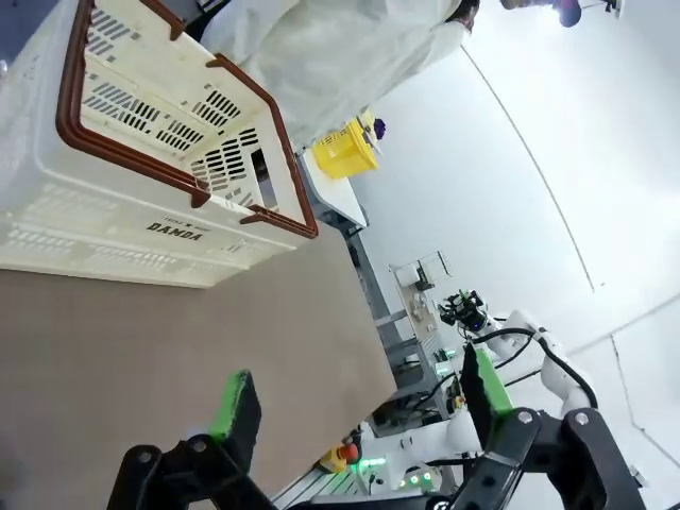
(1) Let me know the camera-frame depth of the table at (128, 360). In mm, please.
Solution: 390mm
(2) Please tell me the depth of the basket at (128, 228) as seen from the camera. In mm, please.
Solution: 320mm
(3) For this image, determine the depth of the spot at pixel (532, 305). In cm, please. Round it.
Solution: 388cm
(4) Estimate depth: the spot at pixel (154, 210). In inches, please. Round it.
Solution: 12in
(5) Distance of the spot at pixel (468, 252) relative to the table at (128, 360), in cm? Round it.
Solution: 420cm
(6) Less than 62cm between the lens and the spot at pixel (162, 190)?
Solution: yep
